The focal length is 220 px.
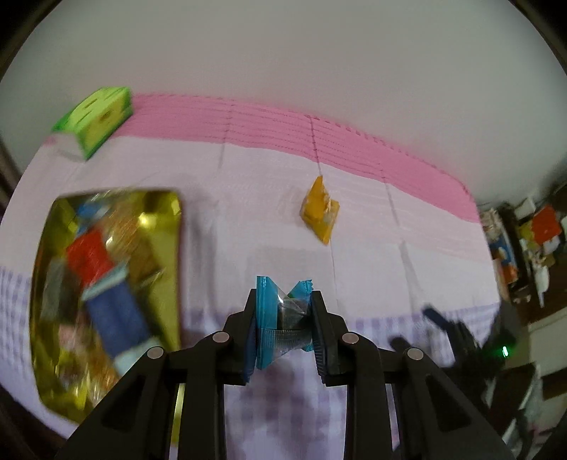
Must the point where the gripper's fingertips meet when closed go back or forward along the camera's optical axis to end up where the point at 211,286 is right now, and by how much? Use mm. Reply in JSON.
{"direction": "forward", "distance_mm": 85}

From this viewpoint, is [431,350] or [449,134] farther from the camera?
[449,134]

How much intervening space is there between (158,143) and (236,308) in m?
0.272

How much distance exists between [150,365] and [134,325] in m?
0.130

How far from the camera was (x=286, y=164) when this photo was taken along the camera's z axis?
1.075 ft

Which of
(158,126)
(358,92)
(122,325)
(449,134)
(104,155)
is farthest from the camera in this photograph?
(449,134)

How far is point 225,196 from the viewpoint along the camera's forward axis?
26.9 cm

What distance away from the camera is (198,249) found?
0.228m

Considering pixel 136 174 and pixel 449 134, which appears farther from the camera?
pixel 449 134

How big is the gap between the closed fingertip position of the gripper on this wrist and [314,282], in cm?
13.0

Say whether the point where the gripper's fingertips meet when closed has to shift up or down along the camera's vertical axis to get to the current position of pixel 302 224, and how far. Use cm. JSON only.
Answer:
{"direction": "up", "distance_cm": 5.3}

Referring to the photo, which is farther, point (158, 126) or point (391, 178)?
point (391, 178)

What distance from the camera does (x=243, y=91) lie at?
359mm

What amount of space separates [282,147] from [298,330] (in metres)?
0.312

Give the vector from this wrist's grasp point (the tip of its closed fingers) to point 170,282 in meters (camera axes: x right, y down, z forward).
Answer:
(-0.110, 0.008, 0.061)

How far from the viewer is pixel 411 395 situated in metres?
0.047

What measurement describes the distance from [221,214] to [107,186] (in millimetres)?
177

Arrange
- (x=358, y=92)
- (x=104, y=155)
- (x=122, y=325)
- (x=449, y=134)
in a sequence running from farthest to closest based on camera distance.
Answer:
(x=449, y=134)
(x=358, y=92)
(x=104, y=155)
(x=122, y=325)

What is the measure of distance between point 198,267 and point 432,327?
360 millimetres

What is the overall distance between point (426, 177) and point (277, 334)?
1.847 feet

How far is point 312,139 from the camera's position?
14.88 inches

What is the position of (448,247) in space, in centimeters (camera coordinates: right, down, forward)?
(36.3, 1.9, 38.5)

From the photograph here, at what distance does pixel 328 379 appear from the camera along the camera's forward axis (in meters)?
0.065

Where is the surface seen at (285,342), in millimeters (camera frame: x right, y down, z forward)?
(1, 51, 99)

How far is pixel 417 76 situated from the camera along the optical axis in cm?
29.4

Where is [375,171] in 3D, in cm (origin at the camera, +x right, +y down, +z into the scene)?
(18.1, -13.4, 39.6)

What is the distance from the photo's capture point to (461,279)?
36.0 cm
